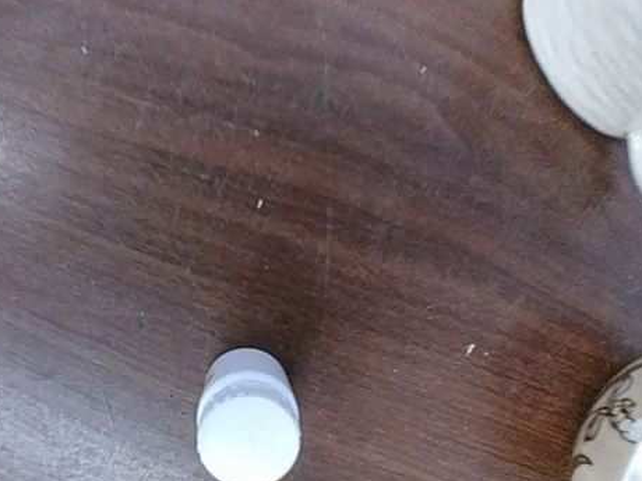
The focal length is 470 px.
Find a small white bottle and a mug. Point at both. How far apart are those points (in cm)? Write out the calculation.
Small white bottle: pixel (246, 416), depth ~ 12.8 cm
Mug: pixel (609, 35), depth ~ 12.5 cm
Offset across the image ~ 19.2 cm
Depth offset = 12.8 - 12.5 = 0.3 cm
Total distance = sqrt(offset across the image**2 + depth offset**2) = sqrt(19.2**2 + 0.3**2) = 19.2 cm
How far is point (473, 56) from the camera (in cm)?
17.4
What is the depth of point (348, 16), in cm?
17.1
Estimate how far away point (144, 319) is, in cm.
18.2
